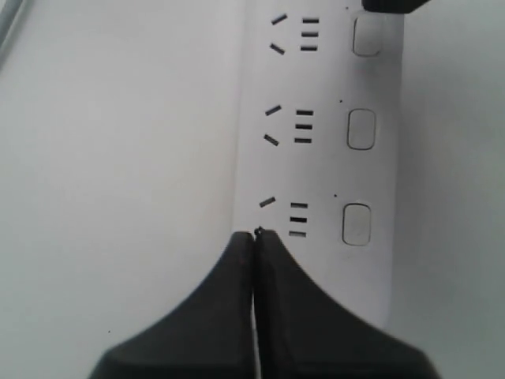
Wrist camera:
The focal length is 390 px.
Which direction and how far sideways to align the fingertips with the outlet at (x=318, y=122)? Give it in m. Right: 0.029 m
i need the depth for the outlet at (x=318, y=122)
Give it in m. 0.178 m
